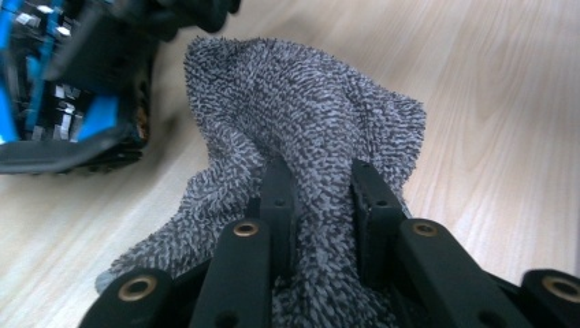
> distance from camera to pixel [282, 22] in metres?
0.204 metres
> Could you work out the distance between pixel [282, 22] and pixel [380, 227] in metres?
0.176 metres
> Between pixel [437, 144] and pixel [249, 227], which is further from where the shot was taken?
Pixel [437, 144]
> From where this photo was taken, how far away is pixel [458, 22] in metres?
0.242 metres
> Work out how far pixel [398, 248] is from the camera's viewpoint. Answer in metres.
0.068 metres
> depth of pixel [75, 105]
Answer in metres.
0.125 metres
